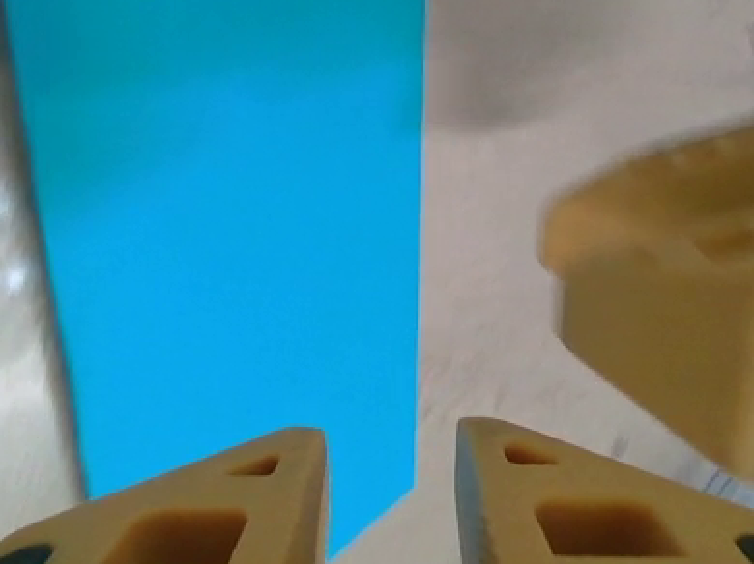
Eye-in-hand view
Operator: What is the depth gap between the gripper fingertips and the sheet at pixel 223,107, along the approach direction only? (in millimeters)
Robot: 62 mm.
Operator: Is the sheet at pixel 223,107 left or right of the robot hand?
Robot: Left.
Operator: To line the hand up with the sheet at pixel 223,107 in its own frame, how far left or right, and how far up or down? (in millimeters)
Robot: 30 mm to the left, 22 mm up.
